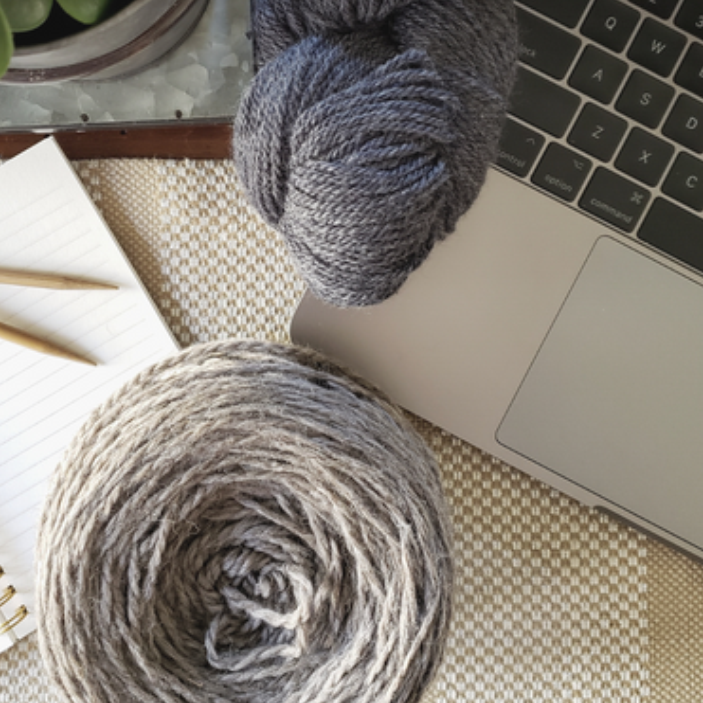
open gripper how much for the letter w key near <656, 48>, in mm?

Around 17 mm, I'd say.

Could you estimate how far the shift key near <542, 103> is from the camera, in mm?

The camera is 482 mm from the shift key near <542, 103>.

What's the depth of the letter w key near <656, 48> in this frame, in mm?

Approximately 481 mm.

